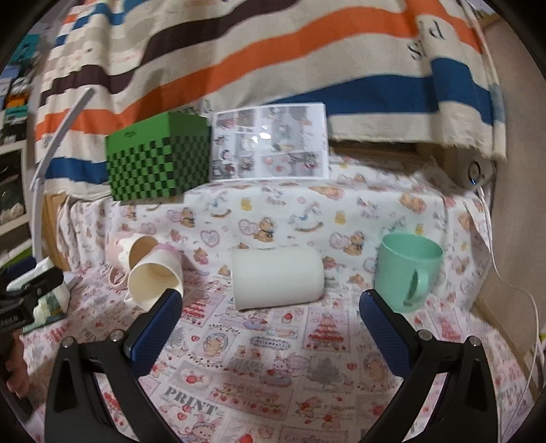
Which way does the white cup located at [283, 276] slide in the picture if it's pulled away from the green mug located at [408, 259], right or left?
left
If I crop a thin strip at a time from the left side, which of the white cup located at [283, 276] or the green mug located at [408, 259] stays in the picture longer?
the green mug
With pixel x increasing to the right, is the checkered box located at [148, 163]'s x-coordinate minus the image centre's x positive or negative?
negative
